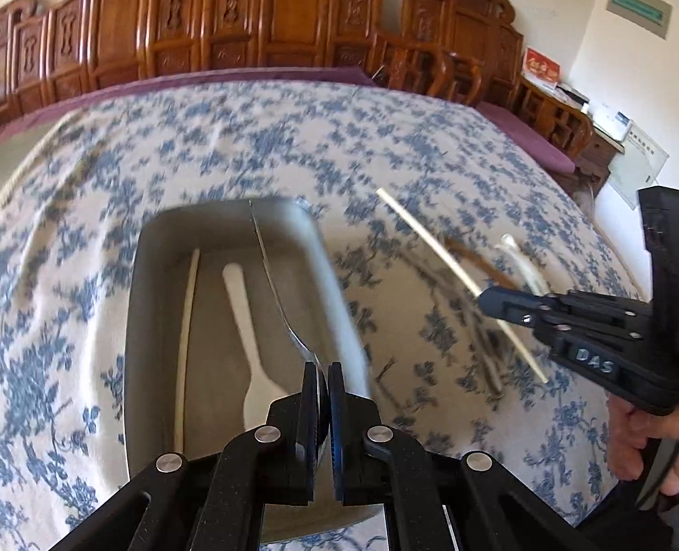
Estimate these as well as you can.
camera depth of the white plastic spoon near [249, 334] (cm) = 20
farther from lens, the pale chopstick near [185, 334] or the metal utensil near [272, 283] = metal utensil
the grey tray near [144, 304] range from camera (cm) = 17
pixel [415, 418] range from camera (cm) = 19
pixel [250, 411] distance from viewpoint (cm) = 17
depth of pixel [150, 280] (cm) = 18
depth reading for pixel [464, 323] (cm) = 25
pixel [351, 448] vs pixel [536, 234] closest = pixel [351, 448]
